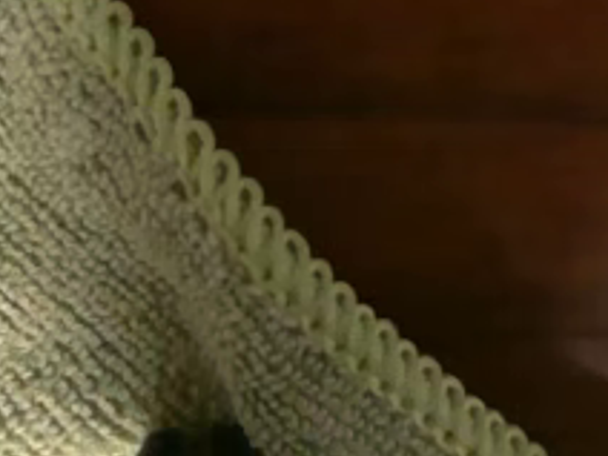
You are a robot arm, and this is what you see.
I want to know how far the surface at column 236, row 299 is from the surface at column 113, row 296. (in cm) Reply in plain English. Straight-line distance, the surface at column 236, row 299 to the surface at column 113, row 296: 1.2 cm.
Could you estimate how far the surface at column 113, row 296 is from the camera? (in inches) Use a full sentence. The range from the camera to the surface at column 113, row 296 is 3.5 in.
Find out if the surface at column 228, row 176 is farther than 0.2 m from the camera No.
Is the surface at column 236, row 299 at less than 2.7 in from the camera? No.
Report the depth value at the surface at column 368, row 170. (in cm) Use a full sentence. Measured from the camera, the surface at column 368, row 170 is 8.3 cm away.
